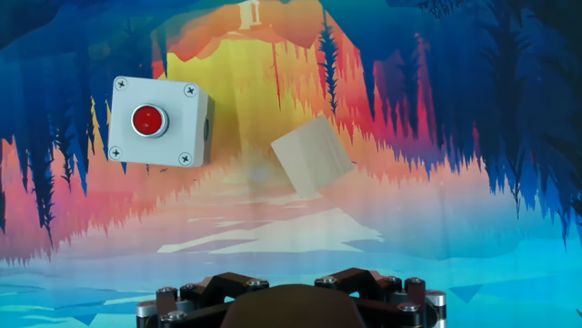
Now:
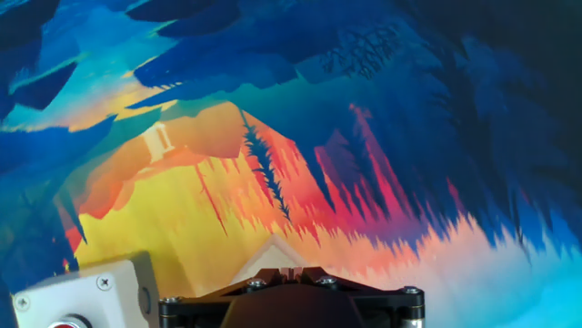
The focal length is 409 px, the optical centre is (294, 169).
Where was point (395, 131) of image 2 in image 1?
[444, 69]
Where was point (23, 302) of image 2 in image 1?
[121, 83]
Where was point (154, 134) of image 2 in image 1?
[248, 7]
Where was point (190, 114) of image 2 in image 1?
[283, 1]
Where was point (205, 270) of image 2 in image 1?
[253, 130]
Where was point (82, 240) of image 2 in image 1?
[163, 73]
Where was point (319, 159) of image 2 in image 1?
[375, 72]
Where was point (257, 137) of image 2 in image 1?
[331, 37]
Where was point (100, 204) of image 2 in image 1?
[188, 49]
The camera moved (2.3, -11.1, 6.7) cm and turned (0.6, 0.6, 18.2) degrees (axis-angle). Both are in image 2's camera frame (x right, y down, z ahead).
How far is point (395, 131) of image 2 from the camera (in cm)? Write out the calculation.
Match in image 1: (444, 69)
Lens distortion: small
With the camera's turn undone = (444, 69) rotated by (-0.6, -0.6, -18.2) degrees = (401, 33)
Parallax in y = 33 - 131 = -98 px
Pixels from centre = 33 - 169 = -136 px
Depth = (focal length * move down - pixels from centre * move ahead) / parallax = (409 * (-11.1) - (-136) * 6.7) / (-98) = (-4539.9 - (-911.2)) / (-98) = -3628.7 / (-98) = 37.0 cm
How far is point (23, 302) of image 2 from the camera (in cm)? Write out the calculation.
Match in image 1: (121, 83)
Lens distortion: small
With the camera's turn undone = (121, 83) rotated by (-0.6, -0.6, -18.2) degrees = (99, 146)
Parallax in y = 146 - 302 = -156 px
Pixels from centre = 146 - 169 = -23 px
Depth = (focal length * move down - pixels from centre * move ahead) / parallax = (409 * (-11.1) - (-23) * 6.7) / (-156) = (-4539.9 - (-154.1)) / (-156) = -4385.8 / (-156) = 28.1 cm
